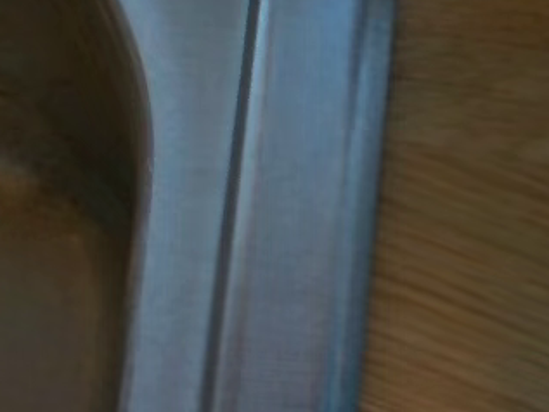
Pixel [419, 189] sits 19.7 cm from the camera.
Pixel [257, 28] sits 19.4 cm from the camera.
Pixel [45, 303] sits 37.7 cm from the camera.
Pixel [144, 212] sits 19.0 cm from the camera.
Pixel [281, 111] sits 19.0 cm from the camera.
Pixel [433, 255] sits 19.5 cm from the camera.
